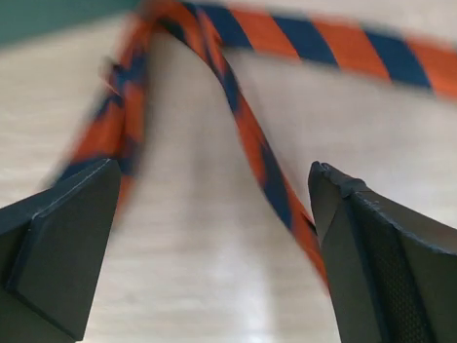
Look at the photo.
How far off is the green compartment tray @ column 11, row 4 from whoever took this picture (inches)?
approx. 9 inches
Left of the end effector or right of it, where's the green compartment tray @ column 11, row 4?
left
